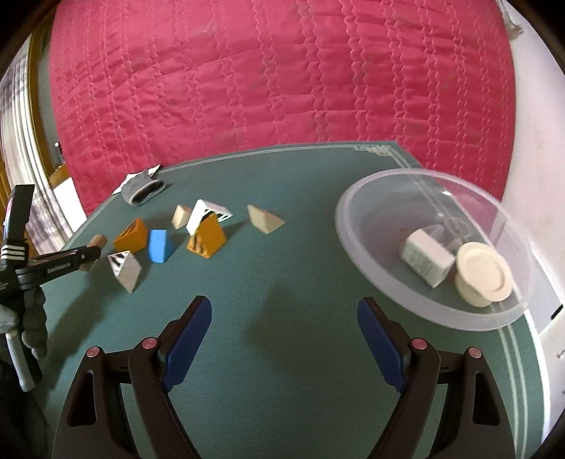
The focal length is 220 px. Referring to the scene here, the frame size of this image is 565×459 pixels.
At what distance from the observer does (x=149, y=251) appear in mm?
231

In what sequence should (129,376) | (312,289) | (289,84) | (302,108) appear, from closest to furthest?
1. (129,376)
2. (312,289)
3. (289,84)
4. (302,108)

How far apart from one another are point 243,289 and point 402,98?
53.5 centimetres

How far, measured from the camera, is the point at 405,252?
169 millimetres

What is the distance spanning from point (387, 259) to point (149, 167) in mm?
661

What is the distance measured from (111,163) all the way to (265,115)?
1.799 ft

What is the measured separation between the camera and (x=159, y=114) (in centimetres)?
45.1

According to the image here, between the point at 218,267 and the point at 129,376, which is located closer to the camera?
the point at 129,376

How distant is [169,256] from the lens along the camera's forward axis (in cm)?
23.3

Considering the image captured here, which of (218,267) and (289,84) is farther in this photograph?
(289,84)

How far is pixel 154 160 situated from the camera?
531 millimetres

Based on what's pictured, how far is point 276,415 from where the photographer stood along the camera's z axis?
0.327ft

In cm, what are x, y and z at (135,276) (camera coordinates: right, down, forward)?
(-16.9, 4.3, 20.5)

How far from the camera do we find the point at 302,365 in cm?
12.5

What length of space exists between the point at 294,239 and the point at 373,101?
420mm

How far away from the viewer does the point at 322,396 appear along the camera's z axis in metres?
0.106

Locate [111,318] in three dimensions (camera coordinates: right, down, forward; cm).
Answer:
(-18.3, 8.5, 16.7)

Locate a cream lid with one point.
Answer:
(484, 270)

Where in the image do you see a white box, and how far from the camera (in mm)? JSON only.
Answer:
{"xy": [426, 255], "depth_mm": 147}
